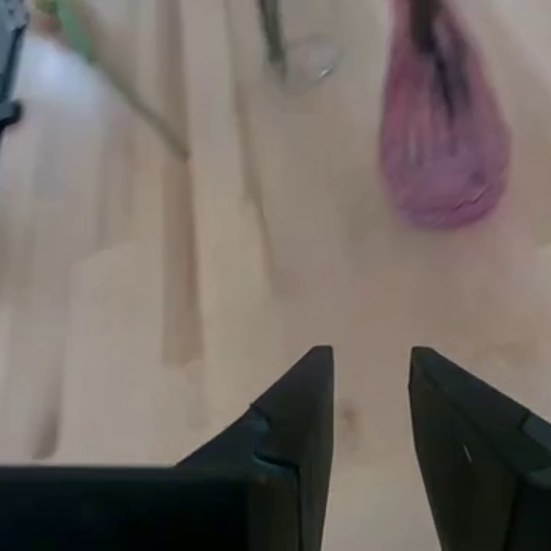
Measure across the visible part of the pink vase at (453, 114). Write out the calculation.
Actual size ≈ 5.5 cm
Endpoints: (383, 114), (499, 114)
Apparent size = 499 - 383 = 116 px
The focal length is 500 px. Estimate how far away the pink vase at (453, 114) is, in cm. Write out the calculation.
Distance from the camera = focal length · actual size / apparent size = 500 · 5.5 / 116 = 23.7 cm
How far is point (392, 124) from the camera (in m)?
0.241
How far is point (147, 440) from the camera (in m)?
0.259
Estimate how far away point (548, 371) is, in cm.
22.0
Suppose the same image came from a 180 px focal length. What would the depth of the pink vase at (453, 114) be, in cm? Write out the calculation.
Distance from the camera = focal length · actual size / apparent size = 180 · 5.5 / 116 = 8.5 cm
